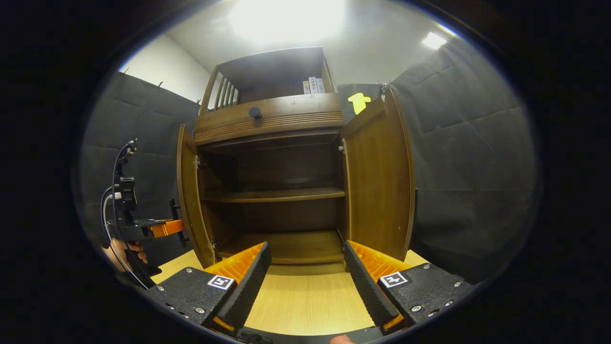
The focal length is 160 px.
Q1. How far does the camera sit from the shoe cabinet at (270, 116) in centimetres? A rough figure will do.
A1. 49 cm

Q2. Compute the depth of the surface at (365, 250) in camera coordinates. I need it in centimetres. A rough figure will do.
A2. 11 cm

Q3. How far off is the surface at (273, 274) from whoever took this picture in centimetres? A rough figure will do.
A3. 53 cm

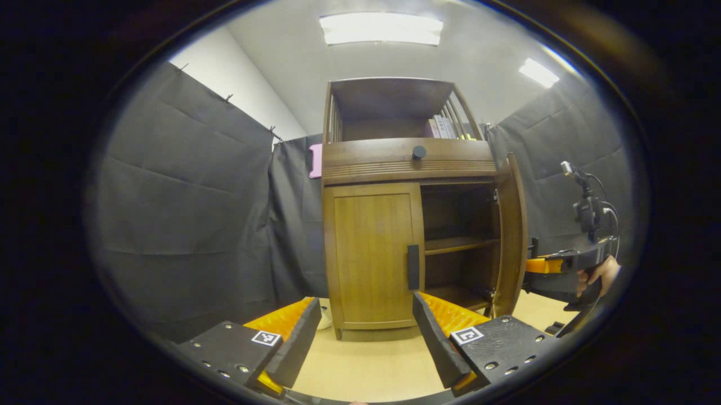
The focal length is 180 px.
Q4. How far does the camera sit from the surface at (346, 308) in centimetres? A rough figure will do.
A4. 28 cm

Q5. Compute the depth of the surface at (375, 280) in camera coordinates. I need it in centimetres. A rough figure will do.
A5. 29 cm

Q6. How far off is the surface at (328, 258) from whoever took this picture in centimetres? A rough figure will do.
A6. 29 cm

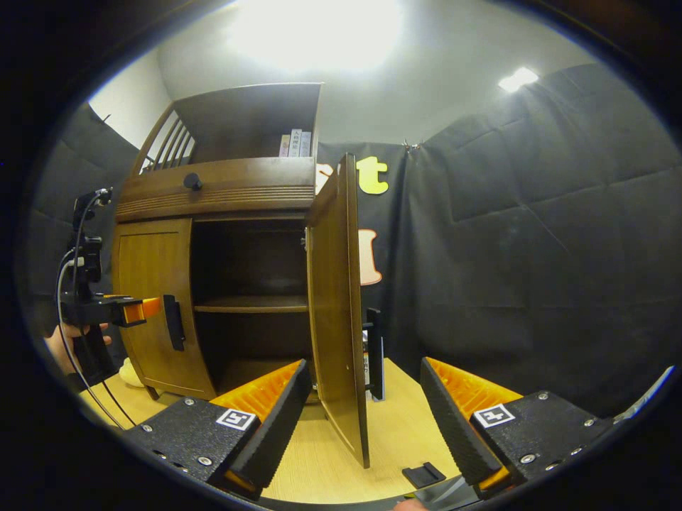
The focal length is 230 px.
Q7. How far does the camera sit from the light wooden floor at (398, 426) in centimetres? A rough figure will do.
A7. 42 cm

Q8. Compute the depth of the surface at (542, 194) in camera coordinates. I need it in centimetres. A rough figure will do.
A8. 51 cm

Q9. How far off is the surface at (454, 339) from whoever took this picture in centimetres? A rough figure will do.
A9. 76 cm

